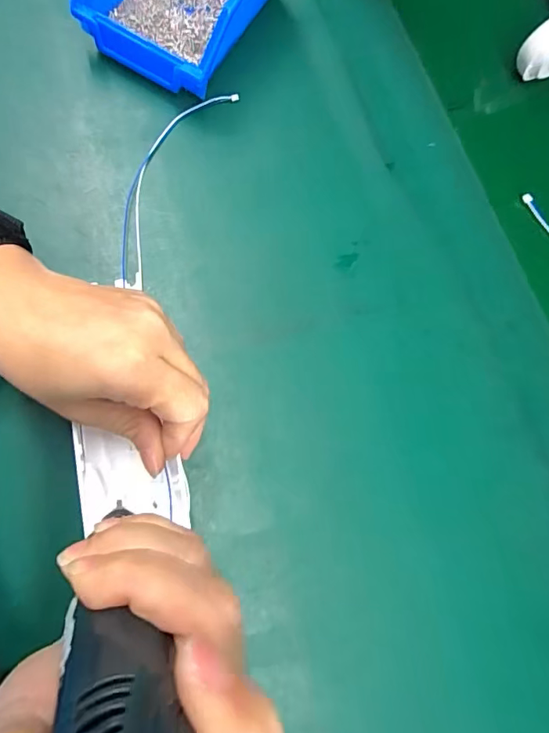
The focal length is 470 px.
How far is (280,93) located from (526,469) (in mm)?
287

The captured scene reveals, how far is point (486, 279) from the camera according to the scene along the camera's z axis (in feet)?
1.09

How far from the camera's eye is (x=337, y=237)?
32.0cm

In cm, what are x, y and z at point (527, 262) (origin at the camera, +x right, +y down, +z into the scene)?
(16.3, -7.8, 34.9)

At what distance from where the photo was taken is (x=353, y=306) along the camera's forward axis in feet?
1.04

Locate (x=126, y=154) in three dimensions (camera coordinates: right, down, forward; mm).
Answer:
(-102, -149, 290)

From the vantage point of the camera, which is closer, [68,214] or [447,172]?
[68,214]

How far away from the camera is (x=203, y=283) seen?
0.978ft

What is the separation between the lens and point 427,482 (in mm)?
313

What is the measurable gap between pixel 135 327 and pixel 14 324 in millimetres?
54

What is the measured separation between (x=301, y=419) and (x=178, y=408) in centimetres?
11.5

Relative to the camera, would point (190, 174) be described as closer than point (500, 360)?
Yes

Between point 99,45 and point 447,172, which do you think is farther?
point 447,172

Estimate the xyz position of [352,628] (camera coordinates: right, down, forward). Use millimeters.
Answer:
(34, 132, 300)

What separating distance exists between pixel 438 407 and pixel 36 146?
0.31 meters

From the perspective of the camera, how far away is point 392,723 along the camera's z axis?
30.4cm

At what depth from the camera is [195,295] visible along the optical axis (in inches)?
11.65

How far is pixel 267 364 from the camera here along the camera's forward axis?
0.31m

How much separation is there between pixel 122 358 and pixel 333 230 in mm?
188

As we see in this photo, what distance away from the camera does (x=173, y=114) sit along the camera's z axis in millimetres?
299

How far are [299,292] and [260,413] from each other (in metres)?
0.08
